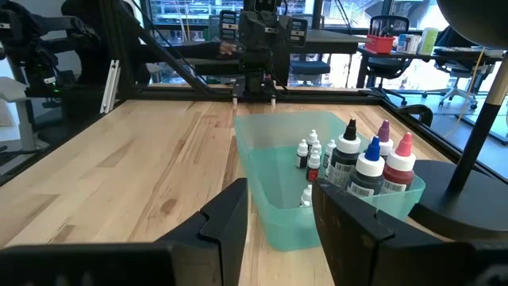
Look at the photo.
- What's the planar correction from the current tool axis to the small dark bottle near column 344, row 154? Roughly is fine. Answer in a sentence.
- You'd move 9 centimetres to the right and 7 centimetres down.
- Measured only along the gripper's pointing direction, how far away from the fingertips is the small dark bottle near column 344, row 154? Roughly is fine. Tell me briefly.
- Roughly 19 centimetres.
